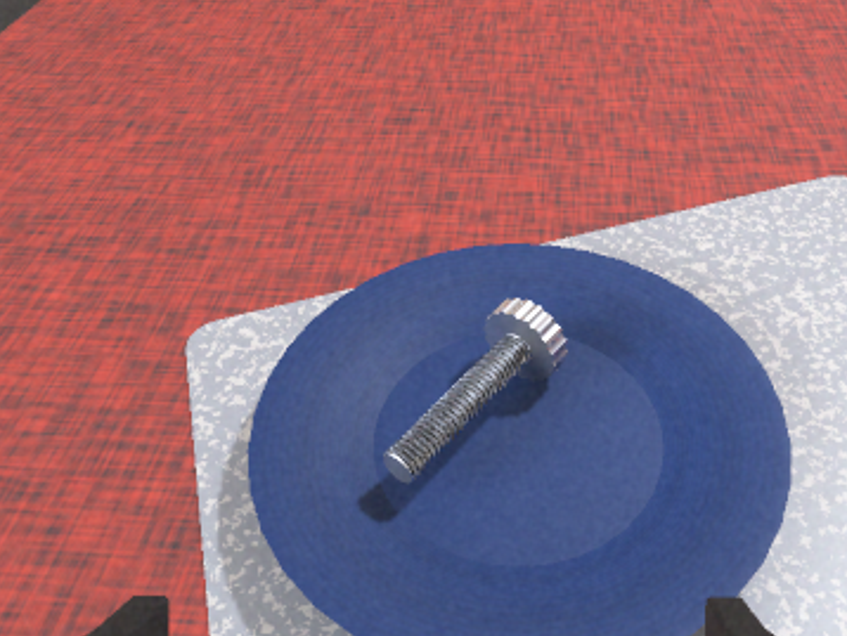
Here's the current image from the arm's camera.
- end effector to the bolt located at 514,351 axial: 116 mm
- pixel 710,55 distance (gripper tips): 398 mm
- the plate located at 538,485 ahead of fingertips along the tool axis: 100 mm
- tool tip to pixel 843,277 along axis: 175 mm
- in-hand camera vertical offset from the gripper axis to the bolt located at 514,351: up 39 mm
